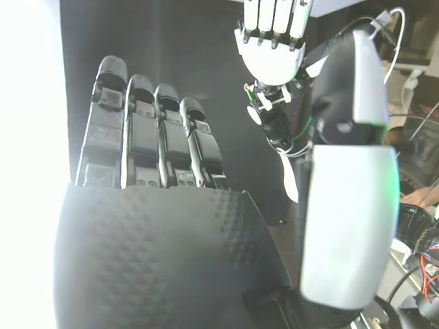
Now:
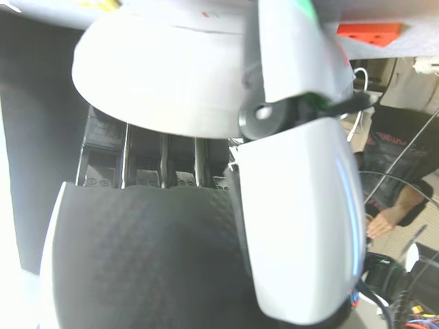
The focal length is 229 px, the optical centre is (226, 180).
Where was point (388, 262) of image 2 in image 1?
[415, 210]
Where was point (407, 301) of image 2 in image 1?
[430, 236]
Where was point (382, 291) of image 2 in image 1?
[405, 236]
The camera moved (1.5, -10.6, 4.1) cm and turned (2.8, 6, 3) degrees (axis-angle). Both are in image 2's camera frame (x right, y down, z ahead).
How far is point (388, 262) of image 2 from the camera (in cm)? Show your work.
In image 1: (415, 210)
Lens distortion: too large to triangulate
Estimated depth ≈ 48.5 cm
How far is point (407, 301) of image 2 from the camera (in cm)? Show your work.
In image 1: (430, 236)
Lens distortion: too large to triangulate
Estimated depth ≈ 36.5 cm
